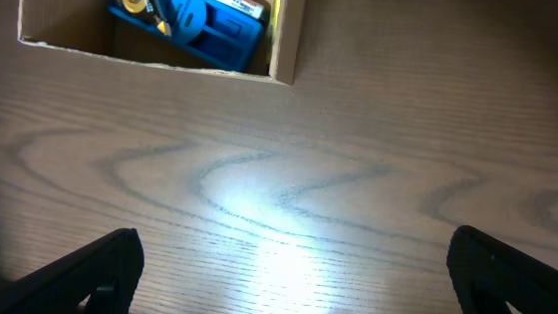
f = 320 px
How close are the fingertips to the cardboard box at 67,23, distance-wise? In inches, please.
11.1 in
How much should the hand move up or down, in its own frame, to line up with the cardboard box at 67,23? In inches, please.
up: 1.7 in
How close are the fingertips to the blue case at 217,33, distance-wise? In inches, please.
9.4 in
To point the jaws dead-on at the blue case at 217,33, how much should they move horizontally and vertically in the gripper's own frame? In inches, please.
left: 2.7 in, then up: 1.3 in
